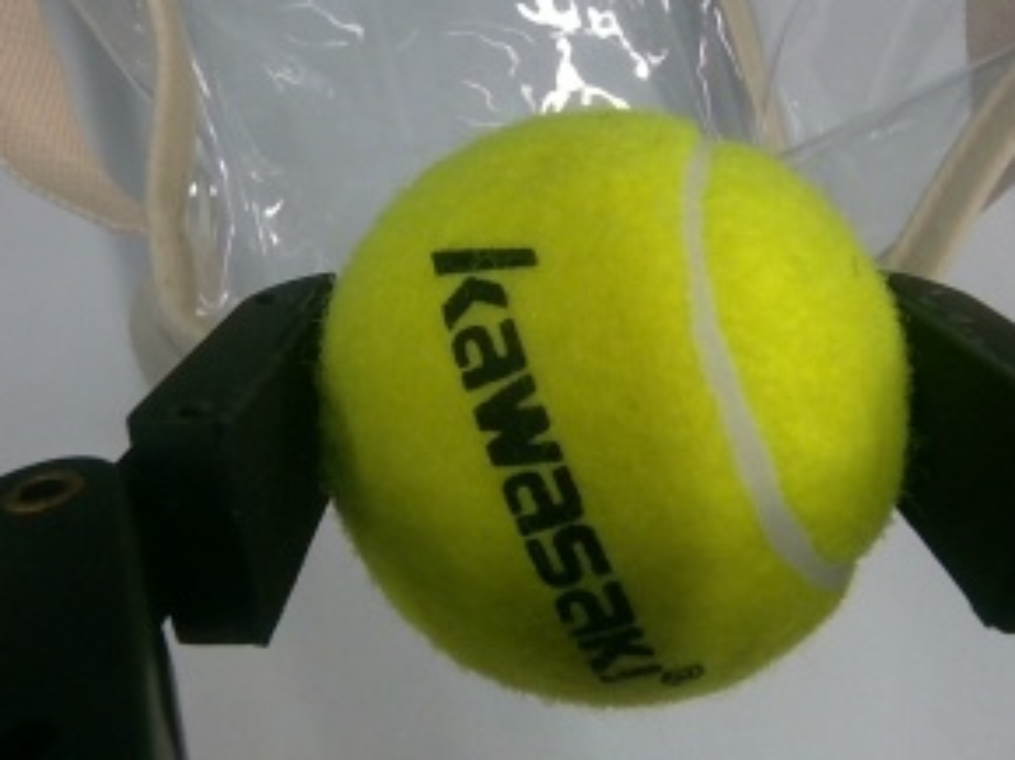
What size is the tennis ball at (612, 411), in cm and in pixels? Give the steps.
Physical span ≈ 6.3 cm
Opposite edges: (612, 113), (612, 705)
Span in the image = 705 - 113 = 592 px
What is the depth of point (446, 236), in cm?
7.6
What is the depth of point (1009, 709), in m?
0.31
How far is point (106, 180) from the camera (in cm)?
17.4
